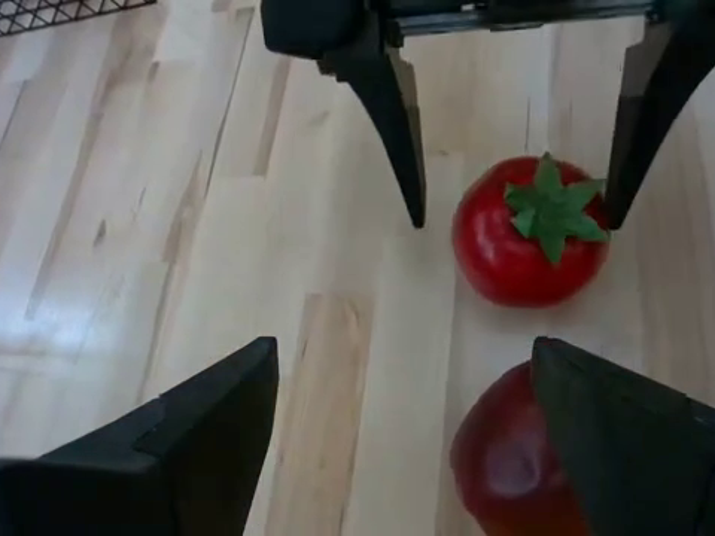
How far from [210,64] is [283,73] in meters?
0.069

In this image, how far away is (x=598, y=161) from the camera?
0.262 meters

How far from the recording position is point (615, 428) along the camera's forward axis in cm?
7.5

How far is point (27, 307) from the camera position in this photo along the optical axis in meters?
0.350

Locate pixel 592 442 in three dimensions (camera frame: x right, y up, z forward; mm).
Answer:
(40, -30, 82)

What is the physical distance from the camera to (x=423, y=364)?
0.253 m

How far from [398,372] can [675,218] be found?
6.36 inches

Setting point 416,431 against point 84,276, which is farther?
point 84,276

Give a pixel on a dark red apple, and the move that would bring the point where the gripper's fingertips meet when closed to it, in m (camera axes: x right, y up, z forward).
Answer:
(508,465), offset (0.044, -0.052, 0.065)

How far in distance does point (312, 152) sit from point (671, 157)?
8.21 inches

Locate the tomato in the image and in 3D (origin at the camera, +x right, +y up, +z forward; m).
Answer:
[535,231], at (0.072, 0.015, 0.194)

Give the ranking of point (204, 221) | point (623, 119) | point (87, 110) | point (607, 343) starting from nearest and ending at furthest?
point (623, 119) → point (607, 343) → point (204, 221) → point (87, 110)

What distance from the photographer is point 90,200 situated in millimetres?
368

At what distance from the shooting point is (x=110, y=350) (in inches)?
12.41

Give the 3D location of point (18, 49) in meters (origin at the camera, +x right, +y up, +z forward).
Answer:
(-0.327, 0.210, 0.466)

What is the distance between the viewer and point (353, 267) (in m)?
0.284

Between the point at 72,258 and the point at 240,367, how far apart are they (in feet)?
1.069

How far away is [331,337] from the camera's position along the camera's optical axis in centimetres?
27.3

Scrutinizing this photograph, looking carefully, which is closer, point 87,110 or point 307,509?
point 307,509
